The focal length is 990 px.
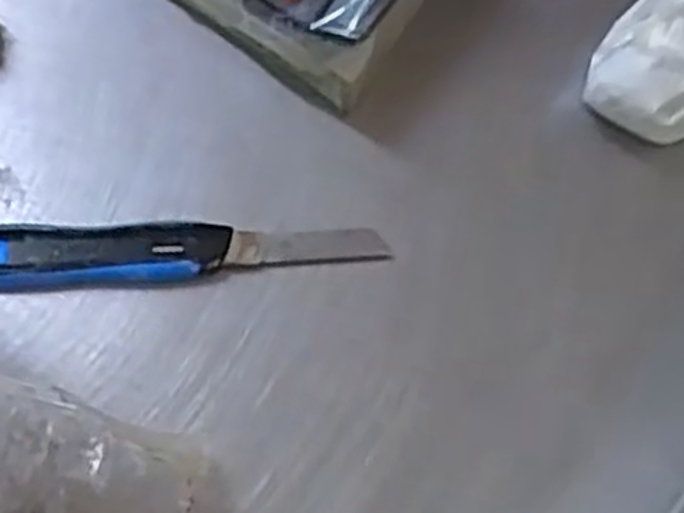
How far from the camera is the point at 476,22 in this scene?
63.8 cm

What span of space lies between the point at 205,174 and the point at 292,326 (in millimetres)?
103

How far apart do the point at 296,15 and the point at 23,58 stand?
16.9 cm

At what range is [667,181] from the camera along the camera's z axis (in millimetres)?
635

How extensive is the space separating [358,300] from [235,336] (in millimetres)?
75

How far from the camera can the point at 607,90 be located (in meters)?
0.597

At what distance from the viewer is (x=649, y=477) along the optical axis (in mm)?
582

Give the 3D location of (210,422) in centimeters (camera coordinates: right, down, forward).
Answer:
(-7.3, 9.3, 54.9)

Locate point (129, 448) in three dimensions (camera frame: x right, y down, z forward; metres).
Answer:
(-0.110, 0.100, 0.505)

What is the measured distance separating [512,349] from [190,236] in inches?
7.71

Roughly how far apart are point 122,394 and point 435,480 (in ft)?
0.595

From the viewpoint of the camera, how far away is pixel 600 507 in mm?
576

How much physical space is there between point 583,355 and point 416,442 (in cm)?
10.9

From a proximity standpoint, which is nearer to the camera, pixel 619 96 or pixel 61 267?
pixel 61 267

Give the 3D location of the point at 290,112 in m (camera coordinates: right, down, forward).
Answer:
(-0.032, -0.087, 0.603)

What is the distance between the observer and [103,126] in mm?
581

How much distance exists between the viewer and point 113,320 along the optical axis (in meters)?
0.552

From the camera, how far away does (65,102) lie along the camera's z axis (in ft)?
1.904

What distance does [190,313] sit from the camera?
0.559 m
